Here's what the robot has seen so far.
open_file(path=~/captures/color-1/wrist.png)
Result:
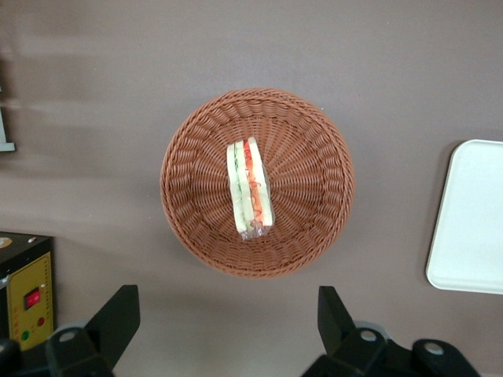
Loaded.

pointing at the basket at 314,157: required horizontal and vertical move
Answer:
114 mm right / 53 mm up
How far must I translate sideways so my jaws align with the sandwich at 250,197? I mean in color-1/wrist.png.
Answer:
9 mm right
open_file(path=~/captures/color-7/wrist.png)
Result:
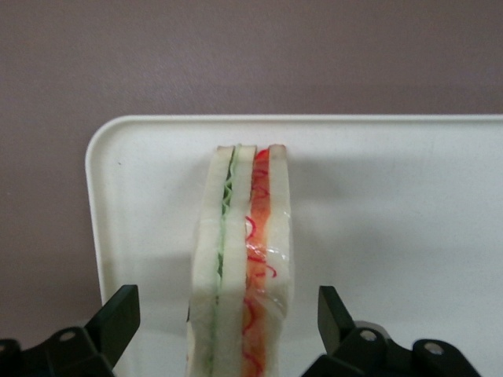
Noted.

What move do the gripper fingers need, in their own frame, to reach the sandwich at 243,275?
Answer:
7 mm right / 18 mm up / 20 mm back
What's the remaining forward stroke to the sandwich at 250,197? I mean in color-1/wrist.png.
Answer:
250 mm
